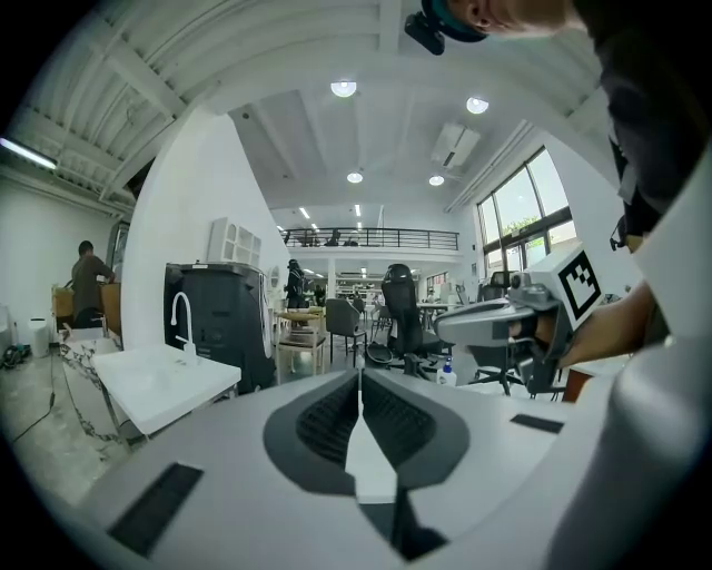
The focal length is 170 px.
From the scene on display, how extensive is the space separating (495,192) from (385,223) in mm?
4086

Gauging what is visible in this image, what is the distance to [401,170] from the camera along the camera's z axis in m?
5.081

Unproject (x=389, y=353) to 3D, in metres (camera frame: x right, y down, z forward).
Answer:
(0.422, 0.872, 2.083)

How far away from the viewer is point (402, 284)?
1340 mm

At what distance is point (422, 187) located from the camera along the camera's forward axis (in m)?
5.599

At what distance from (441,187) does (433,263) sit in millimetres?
2969

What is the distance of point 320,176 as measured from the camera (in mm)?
5552

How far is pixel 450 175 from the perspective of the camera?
15.499ft

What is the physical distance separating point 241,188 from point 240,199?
0.704 ft

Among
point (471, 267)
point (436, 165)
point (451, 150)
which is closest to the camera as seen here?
point (451, 150)

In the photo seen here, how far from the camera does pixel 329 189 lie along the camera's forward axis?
5.679 meters

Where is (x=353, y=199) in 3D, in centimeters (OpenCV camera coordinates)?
(-15.8, -318.3, 574.7)

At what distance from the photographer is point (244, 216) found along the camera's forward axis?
2527mm

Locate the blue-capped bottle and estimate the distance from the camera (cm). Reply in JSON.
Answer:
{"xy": [447, 375], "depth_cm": 48.3}

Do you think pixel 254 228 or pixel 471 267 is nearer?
pixel 254 228

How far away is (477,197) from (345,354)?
659.1cm

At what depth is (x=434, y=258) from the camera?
19.734 ft

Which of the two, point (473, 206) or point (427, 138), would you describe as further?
point (473, 206)
